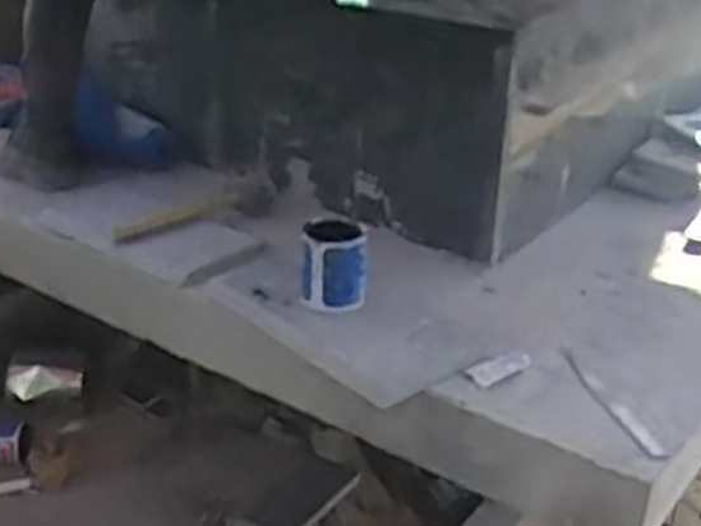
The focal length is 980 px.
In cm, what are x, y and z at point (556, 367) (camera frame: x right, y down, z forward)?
(29.8, 15.1, 143.2)

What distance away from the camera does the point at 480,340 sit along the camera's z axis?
1.460 m

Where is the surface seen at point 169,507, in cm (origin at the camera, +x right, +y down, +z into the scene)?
(-37.8, 51.0, 204.5)

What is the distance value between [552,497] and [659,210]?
0.901 meters

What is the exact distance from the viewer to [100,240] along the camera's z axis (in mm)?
1704

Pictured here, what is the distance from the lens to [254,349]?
154.0cm

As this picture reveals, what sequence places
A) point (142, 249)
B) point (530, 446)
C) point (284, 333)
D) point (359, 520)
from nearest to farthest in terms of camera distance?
point (530, 446)
point (284, 333)
point (142, 249)
point (359, 520)

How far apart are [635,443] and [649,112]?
45.21 inches

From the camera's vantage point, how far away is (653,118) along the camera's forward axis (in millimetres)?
2216

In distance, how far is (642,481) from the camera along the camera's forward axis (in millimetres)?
1245

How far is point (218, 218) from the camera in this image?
1889mm

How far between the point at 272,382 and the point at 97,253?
0.423 meters

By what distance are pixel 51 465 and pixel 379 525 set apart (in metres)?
0.740

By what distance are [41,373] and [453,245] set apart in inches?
46.48

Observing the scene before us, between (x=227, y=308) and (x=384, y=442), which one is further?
(x=227, y=308)

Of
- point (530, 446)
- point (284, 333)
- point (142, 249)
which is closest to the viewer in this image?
point (530, 446)

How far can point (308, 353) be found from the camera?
1439 millimetres

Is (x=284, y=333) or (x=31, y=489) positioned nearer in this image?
(x=284, y=333)

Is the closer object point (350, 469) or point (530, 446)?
point (530, 446)

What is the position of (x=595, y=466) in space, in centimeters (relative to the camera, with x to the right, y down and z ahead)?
(31.5, 26.2, 126.9)

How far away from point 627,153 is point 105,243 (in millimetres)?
1089

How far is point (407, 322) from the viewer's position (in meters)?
1.517

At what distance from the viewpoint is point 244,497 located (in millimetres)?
2040
